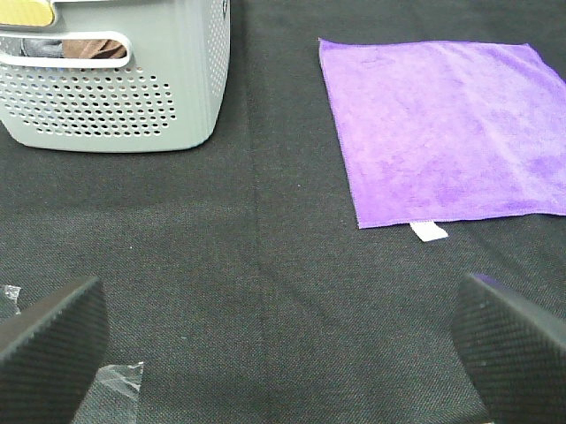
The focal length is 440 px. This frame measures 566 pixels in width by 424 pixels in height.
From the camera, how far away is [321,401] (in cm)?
32.7

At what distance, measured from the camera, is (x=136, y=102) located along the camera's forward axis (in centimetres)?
43.0

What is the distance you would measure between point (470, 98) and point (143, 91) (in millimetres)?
397

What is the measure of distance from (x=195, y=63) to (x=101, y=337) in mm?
337

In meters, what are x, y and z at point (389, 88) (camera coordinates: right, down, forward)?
(0.141, -0.136, 0.572)

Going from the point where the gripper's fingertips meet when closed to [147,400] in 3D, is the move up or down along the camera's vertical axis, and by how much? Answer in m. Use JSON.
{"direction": "down", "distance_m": 0.122}

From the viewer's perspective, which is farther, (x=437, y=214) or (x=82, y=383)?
(x=437, y=214)

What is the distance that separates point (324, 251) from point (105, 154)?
0.268 meters

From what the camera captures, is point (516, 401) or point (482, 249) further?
point (482, 249)

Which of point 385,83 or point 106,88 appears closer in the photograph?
point 106,88

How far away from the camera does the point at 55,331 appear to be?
95 mm

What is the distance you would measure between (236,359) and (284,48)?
445 mm

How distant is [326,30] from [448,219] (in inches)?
14.34

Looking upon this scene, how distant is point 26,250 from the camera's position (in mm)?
409

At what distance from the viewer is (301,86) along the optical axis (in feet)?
1.888

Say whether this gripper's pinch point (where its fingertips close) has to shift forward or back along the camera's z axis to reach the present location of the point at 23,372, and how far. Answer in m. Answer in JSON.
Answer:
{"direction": "back", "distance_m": 0.037}

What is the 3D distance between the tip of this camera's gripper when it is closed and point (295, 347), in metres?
0.250

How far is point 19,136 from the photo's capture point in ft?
1.536

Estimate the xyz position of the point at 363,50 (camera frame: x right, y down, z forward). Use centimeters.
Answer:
(11.8, -20.2, 62.4)

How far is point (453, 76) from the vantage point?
1.927 ft

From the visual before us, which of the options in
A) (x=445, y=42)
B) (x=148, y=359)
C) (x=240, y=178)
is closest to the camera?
(x=148, y=359)

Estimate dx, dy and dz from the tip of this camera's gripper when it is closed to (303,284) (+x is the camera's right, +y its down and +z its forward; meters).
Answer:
(0.020, 0.051, 0.269)

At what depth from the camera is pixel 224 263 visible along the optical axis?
1.320 feet

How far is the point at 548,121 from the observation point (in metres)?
0.534

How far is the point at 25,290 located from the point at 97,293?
1.067 feet

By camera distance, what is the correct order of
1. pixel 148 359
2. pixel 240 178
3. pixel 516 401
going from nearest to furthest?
pixel 516 401 < pixel 148 359 < pixel 240 178

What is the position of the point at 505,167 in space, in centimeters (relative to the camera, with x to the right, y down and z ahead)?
(24.6, -2.8, 48.3)
